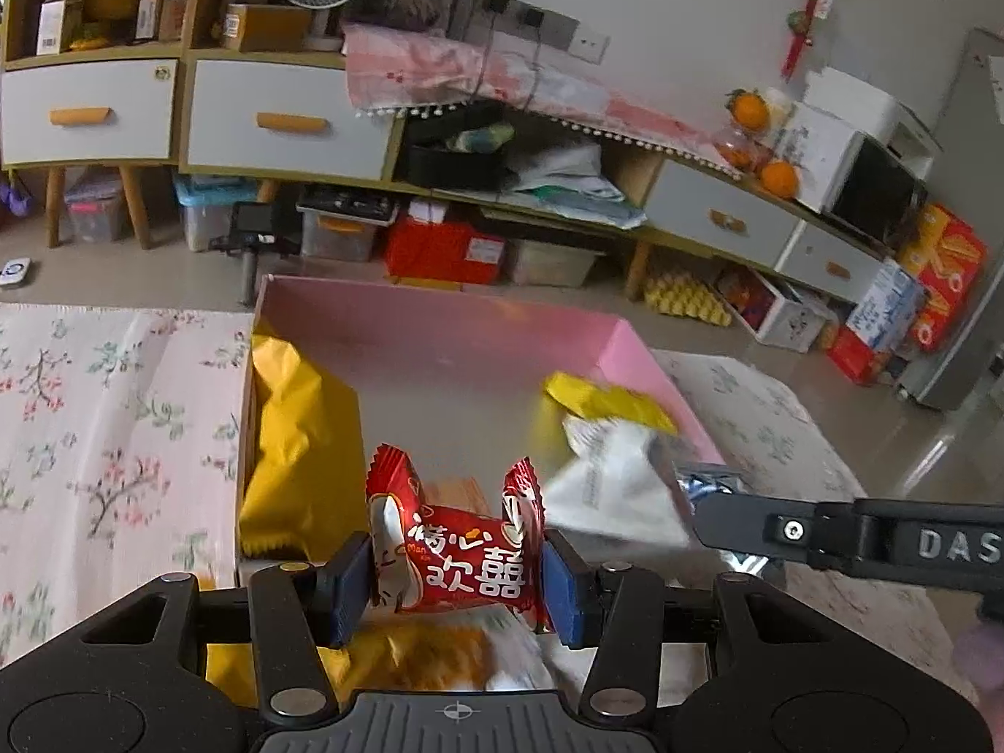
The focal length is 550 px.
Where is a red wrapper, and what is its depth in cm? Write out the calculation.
Location: (440, 558)
Opposite edges: (370, 527), (543, 536)
Apparent span = sqrt((543 - 370)^2 + (536 - 527)^2) = 173 px
True span ≈ 4.4 cm
Distance from the camera = focal length * true span / apparent span = 550 * 4.4 / 173 = 14.0 cm
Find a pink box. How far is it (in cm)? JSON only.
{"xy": [448, 373], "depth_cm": 34.0}
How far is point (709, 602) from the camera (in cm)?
9.0
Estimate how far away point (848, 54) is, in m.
1.007
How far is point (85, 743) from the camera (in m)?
0.043
